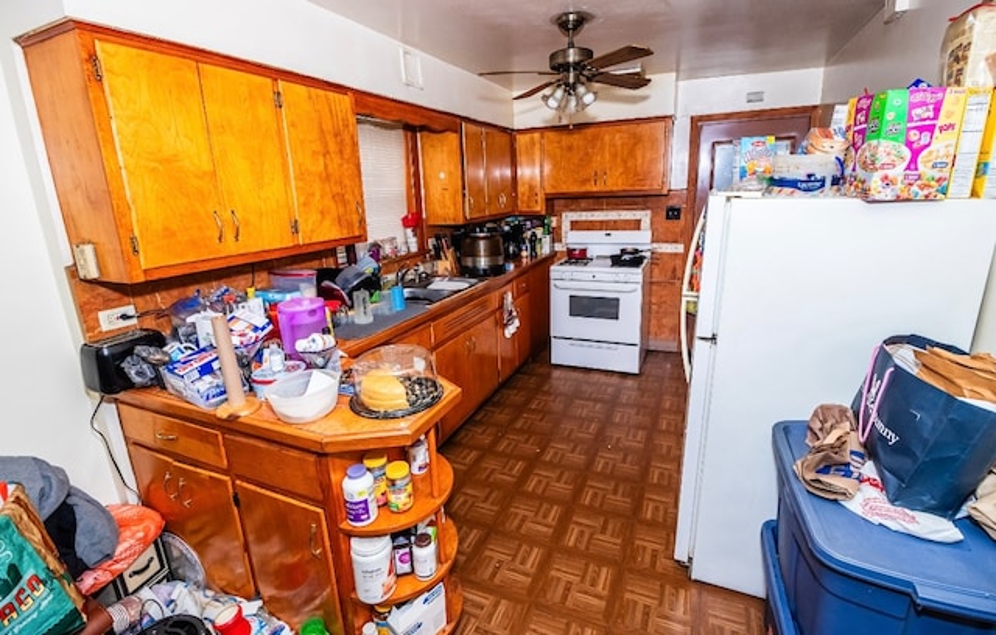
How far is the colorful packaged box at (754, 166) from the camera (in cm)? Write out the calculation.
Edge pixels: (756, 136), (756, 190)
Actual size ~ 20.2 cm
Size in the image = 190 - 136 = 54 px
Focal length ~ 480 px
Depth = focal length * actual size / size in the image = 480 * 20.2 / 54 = 179.6 cm
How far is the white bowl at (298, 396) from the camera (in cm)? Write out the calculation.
Edge pixels: (265, 394), (338, 394)
Actual size ~ 21.8 cm
Size in the image = 338 - 265 = 73 px
Depth = focal length * actual size / size in the image = 480 * 21.8 / 73 = 143.3 cm
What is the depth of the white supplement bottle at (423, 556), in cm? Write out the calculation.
Edge pixels: (423, 532), (425, 580)
Actual size ~ 15.4 cm
Size in the image = sqrt((425 - 423)**2 + (580 - 532)**2) = 48 px
Depth = focal length * actual size / size in the image = 480 * 15.4 / 48 = 154.0 cm
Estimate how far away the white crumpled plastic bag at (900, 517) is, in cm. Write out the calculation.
Edge pixels: (860, 468), (960, 542)
Actual size ~ 29.9 cm
Size in the image = sqrt((960 - 860)**2 + (542 - 468)**2) = 124 px
Depth = focal length * actual size / size in the image = 480 * 29.9 / 124 = 115.7 cm
